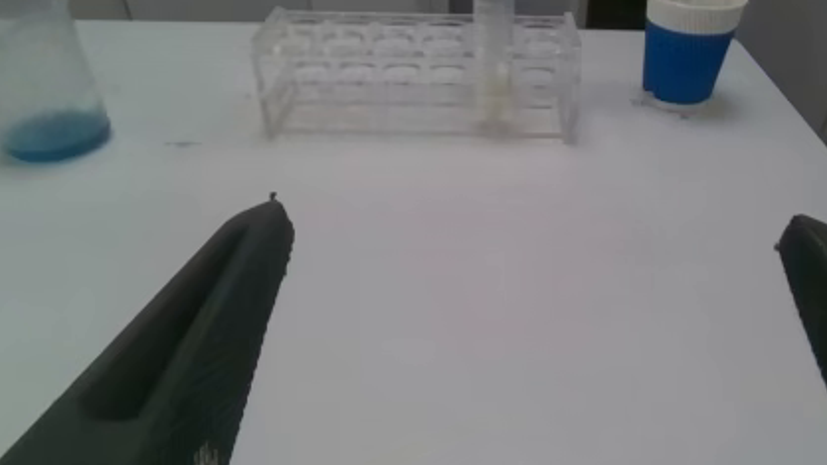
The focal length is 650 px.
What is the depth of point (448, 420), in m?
0.296
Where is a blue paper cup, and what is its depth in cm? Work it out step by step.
Pixel: (691, 26)
Edges: (645, 40), (728, 45)
Size in pixels = √((728 − 645)² + (45 − 40)²) = 83 px
Physical size ≈ 6.4 cm
Depth = focal length × physical size ÷ size in pixels = 650 × 6.4 ÷ 83 = 50.1 cm
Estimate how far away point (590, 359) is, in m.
0.326
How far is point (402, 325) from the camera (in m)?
0.341
